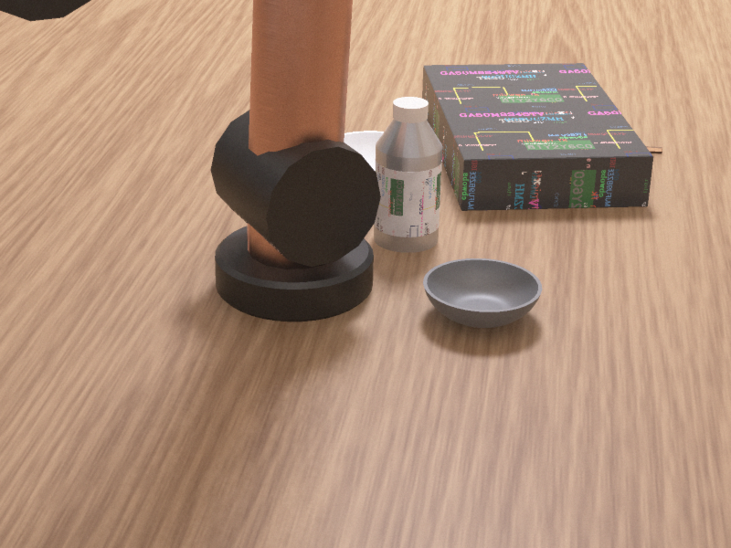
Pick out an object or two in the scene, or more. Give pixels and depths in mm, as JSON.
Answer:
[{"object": "box", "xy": [534, 138], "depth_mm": 1365}]

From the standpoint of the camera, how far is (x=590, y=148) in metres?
1.345

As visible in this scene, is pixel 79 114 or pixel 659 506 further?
pixel 79 114

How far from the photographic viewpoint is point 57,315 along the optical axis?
1.137 metres

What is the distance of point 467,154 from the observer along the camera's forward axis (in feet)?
4.343

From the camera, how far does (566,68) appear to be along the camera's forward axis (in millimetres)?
1559

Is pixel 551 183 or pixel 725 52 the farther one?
pixel 725 52

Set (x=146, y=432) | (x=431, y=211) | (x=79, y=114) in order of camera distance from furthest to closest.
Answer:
(x=79, y=114) > (x=431, y=211) > (x=146, y=432)

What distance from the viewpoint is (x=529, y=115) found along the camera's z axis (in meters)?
1.422

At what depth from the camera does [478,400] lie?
1.034 metres

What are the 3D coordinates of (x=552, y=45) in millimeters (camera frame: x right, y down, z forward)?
(236, -289, 1805)

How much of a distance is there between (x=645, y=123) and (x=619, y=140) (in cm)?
20.4

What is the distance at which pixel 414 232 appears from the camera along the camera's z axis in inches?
49.03

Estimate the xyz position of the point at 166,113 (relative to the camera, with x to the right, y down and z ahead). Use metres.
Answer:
(-0.216, -0.174, 1.555)

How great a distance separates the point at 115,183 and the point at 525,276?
440mm

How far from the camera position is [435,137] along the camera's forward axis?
4.038 ft

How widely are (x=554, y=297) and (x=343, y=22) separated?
29.2 centimetres

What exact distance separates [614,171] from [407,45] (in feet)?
1.737
